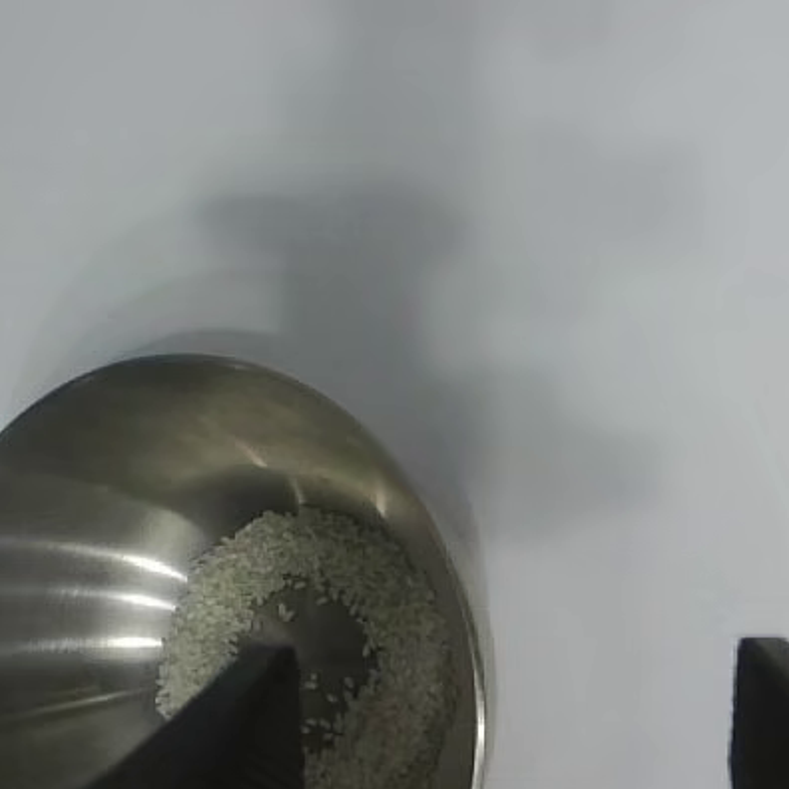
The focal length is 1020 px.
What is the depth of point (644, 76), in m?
0.261
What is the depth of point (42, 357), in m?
0.300
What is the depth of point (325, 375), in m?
0.275
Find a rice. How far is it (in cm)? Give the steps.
Position in the image: (351, 700)
Endpoints: (207, 551), (429, 783)
Size in pixels = √((429 - 207)² + (783 - 551)²) = 321 px
Physical size ≈ 8.5 cm
Depth = focal length · physical size / size in pixels = 1020 · 8.5 / 321 = 27.0 cm
